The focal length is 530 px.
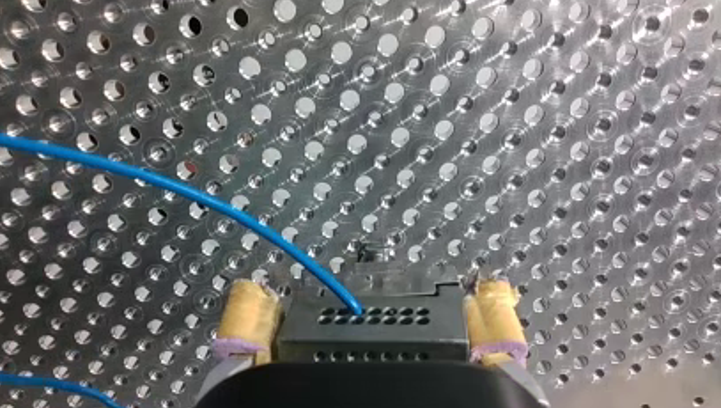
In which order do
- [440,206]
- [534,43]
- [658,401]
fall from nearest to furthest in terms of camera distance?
1. [534,43]
2. [440,206]
3. [658,401]

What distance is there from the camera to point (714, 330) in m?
0.278

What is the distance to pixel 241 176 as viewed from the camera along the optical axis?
24.3 centimetres

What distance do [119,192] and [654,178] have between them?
24.7 cm

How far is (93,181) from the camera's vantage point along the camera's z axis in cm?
24.5

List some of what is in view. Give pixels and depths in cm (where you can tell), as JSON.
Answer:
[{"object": "perforated table", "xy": [518, 128], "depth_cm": 23.7}, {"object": "connector", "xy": [376, 336]}, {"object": "blue cable", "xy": [206, 203]}]

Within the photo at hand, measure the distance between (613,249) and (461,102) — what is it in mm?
107

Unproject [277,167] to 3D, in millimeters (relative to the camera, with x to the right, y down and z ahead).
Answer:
(-38, -16, 242)

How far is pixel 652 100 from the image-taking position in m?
0.235

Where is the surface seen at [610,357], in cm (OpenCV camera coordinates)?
(13.4, 8.2, 28.3)

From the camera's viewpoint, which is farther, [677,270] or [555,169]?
[677,270]

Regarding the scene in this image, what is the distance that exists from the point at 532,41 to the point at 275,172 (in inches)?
4.86

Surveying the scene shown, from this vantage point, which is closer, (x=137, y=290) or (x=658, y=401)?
(x=137, y=290)

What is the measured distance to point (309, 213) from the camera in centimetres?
25.1

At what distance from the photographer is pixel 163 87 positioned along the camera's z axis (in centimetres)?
23.0

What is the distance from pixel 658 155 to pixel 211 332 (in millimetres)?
231

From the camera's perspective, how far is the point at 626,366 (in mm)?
285

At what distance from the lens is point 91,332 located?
274mm
